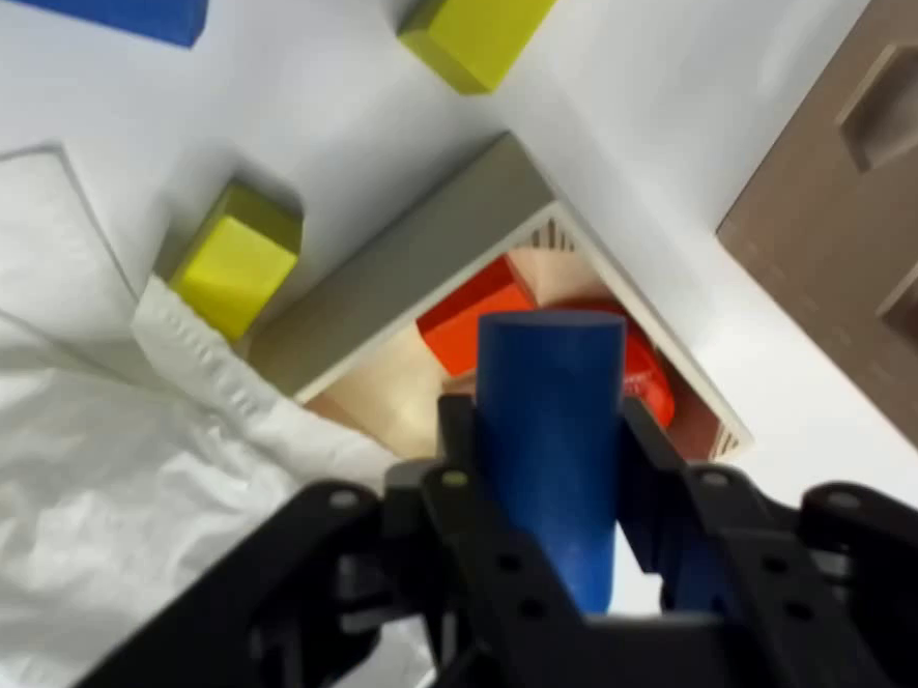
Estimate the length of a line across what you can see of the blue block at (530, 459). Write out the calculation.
True size ≈ 2.5 cm
Endpoints: (484, 457), (616, 464)
Size in the image = √((616 - 484)² + (464 - 457)²) = 132 px
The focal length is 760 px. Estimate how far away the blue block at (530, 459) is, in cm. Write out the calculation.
Depth = focal length · true size / size in the image = 760 · 2.5 / 132 = 14.4 cm
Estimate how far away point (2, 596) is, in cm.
24.8
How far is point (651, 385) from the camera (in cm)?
30.9
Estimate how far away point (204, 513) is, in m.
0.26
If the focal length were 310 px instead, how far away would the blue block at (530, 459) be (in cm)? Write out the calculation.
Depth = focal length · true size / size in the image = 310 · 2.5 / 132 = 5.9 cm
